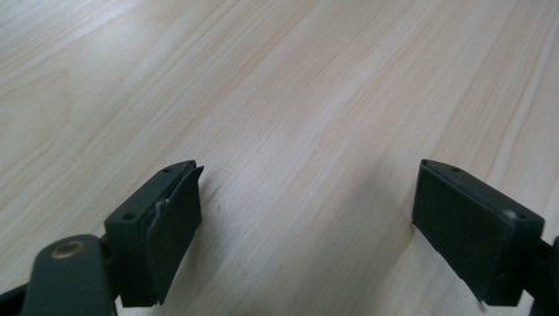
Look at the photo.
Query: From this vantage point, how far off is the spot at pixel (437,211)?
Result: 0.080 m
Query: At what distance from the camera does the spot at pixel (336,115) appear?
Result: 0.123 m
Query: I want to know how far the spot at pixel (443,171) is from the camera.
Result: 0.081 m
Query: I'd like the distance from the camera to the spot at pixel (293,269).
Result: 0.100 m
